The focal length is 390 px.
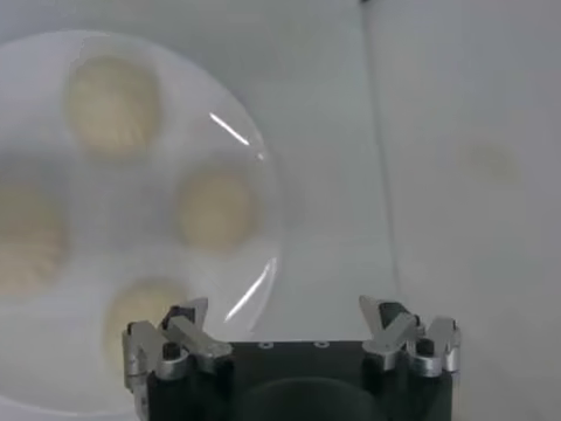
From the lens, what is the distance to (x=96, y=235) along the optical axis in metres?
0.32

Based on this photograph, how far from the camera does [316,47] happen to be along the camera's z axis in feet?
1.61

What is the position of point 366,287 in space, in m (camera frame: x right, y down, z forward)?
(0.111, 0.099, 0.502)

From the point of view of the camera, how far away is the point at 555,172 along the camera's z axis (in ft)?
1.24

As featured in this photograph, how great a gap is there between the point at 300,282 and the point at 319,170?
13.7cm

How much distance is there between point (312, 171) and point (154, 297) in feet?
0.76

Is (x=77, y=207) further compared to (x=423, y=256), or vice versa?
(x=423, y=256)

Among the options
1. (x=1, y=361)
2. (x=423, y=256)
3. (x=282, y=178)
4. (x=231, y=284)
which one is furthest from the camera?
(x=423, y=256)

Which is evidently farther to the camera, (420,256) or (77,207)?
(420,256)

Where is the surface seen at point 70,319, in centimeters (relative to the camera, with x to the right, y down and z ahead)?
(-17.2, 9.0, 30.7)

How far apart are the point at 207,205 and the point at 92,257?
116 mm

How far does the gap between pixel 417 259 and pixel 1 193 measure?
0.46 m

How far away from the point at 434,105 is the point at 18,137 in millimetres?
438

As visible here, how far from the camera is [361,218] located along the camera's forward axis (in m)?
0.51

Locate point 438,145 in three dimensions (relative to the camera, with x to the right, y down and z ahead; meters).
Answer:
(0.191, -0.078, 0.473)

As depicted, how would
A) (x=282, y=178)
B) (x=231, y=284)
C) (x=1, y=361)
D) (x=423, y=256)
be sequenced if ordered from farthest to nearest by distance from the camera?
(x=423, y=256), (x=282, y=178), (x=231, y=284), (x=1, y=361)

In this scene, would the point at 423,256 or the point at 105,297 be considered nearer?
the point at 105,297

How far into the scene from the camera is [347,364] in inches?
5.94

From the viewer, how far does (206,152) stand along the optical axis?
38.7cm

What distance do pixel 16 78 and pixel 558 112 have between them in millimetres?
477

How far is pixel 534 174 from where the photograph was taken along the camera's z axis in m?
0.39

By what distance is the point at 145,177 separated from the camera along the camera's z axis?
0.35m

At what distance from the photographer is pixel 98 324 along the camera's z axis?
1.043 ft
